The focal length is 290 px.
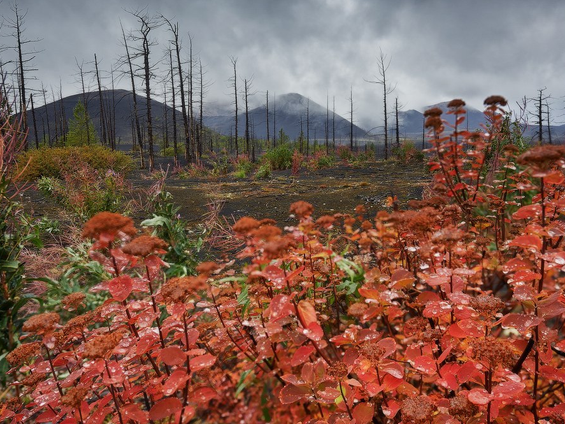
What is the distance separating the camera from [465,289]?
147 centimetres

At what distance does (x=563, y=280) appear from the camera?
4.64 ft

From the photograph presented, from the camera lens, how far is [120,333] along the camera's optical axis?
119 cm

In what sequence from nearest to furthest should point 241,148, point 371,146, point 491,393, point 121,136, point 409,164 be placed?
point 491,393 < point 409,164 < point 371,146 < point 241,148 < point 121,136

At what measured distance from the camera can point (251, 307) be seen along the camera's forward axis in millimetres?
1855

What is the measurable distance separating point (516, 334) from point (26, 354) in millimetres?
2452

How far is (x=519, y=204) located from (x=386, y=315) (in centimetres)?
124

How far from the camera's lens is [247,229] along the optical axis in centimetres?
106

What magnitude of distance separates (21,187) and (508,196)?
3.78 m

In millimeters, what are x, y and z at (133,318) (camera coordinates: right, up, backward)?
(-565, -408, -1181)

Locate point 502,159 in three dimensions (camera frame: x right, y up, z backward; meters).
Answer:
(1.87, 0.45, -2.36)

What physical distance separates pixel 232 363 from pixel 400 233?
57.0 inches

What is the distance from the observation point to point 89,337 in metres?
1.59

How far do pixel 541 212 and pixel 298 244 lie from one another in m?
1.11

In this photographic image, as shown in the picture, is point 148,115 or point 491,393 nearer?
point 491,393

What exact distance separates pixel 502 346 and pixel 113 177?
616 centimetres

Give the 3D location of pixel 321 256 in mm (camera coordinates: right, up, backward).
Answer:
(227, -249, -1642)

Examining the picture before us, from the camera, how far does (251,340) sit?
5.17 ft

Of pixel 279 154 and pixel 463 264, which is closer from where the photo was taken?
pixel 463 264

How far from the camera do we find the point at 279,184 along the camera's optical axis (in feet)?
30.9

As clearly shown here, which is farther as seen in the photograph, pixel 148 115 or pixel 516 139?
pixel 148 115

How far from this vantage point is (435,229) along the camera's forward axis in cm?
156

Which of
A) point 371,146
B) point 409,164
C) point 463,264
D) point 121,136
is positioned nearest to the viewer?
point 463,264
